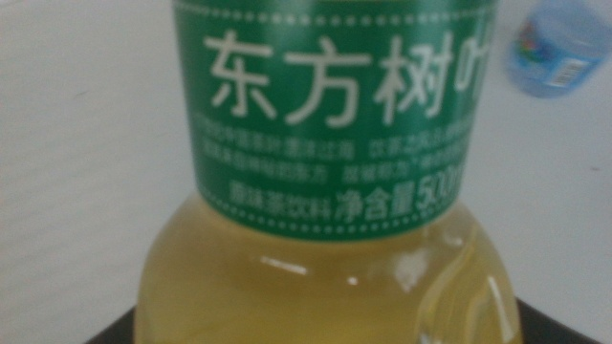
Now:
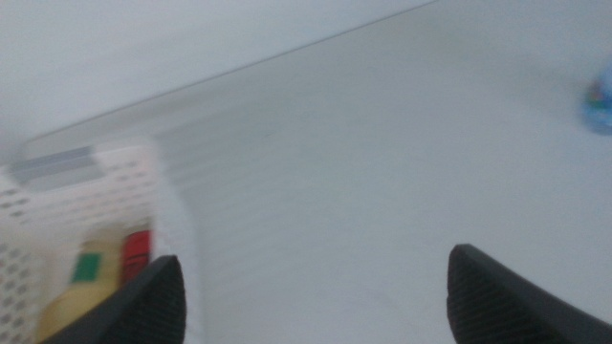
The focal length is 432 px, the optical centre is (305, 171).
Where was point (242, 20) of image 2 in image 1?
out of view
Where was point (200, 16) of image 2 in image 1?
out of view
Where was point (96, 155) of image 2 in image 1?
out of view
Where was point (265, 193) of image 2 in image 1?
[48, 186]
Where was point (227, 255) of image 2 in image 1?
out of view
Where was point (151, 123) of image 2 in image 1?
out of view
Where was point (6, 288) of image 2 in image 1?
out of view
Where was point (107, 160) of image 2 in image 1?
out of view
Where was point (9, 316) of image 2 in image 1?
out of view
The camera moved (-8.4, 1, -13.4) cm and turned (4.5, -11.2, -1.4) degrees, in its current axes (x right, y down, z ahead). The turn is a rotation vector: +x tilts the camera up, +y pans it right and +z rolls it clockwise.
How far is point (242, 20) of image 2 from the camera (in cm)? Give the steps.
Match in image 1: out of view, so can't triangulate
Depth ≈ 52.0 cm
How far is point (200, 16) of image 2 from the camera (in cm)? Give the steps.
Match in image 1: out of view, so can't triangulate
Depth ≈ 49.8 cm
